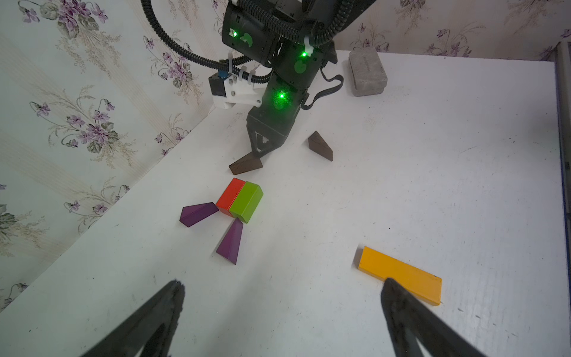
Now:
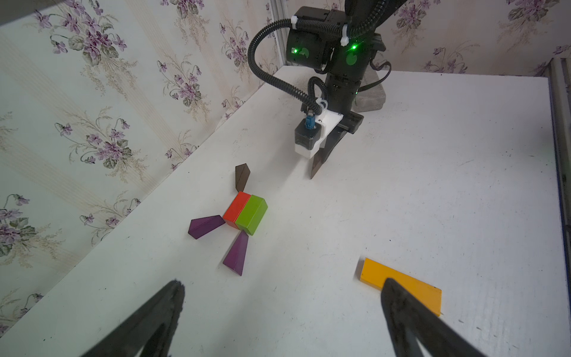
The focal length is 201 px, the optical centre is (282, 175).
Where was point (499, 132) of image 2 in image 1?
[503, 118]
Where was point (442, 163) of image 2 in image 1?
[444, 149]
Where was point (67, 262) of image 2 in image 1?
[52, 251]
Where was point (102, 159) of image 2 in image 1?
[86, 142]
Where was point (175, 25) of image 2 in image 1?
out of view
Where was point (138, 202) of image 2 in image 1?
[127, 188]
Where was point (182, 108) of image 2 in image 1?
[172, 89]
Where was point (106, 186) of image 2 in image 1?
[92, 172]
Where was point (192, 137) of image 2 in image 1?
[183, 121]
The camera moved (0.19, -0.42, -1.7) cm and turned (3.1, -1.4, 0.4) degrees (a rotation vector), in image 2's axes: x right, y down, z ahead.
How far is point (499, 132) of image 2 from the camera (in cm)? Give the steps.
Match in image 1: (503, 118)
Lens distortion: small
With the camera's turn undone = (503, 118) rotated by (-3.1, 1.4, -0.4) degrees = (510, 127)
Disparity in x = 510 - 499 = 11 px
Pixels from centre = 510 - 282 = 228 px
Depth = (focal length · move right - pixels from centre · move ahead) / disparity = (201 · 0.19 - 228 · (-1.7)) / 11 = (38.19 - (-387.6)) / 11 = 425.79 / 11 = 38.7 cm
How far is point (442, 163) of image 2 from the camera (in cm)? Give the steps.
Match in image 1: (444, 149)
Lens distortion: small
With the camera's turn undone = (444, 149) rotated by (-3.1, 1.4, -0.4) degrees = (451, 158)
Disparity in x = 451 - 442 = 9 px, too small to triangulate
Depth by eye ≈ 36.7 cm
